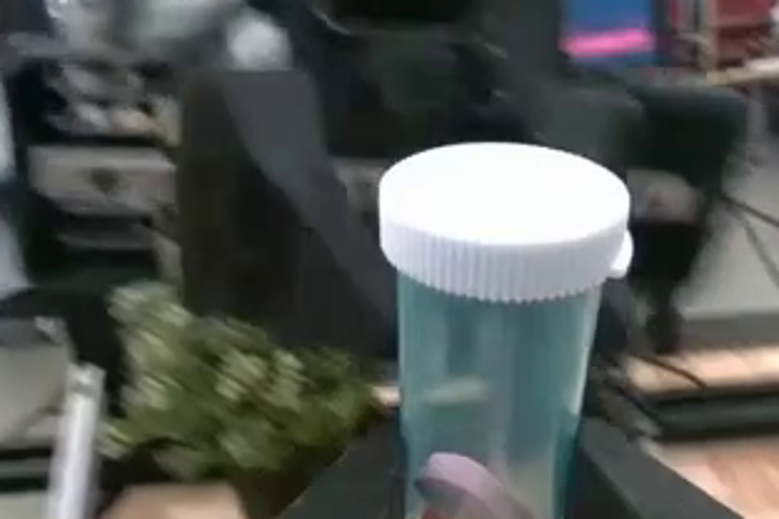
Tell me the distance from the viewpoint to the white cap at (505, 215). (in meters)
0.079 m.
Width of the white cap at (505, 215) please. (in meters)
0.024 m.
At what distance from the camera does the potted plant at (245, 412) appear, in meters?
0.472 m.
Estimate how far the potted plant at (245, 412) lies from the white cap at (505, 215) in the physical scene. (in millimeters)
410 mm.
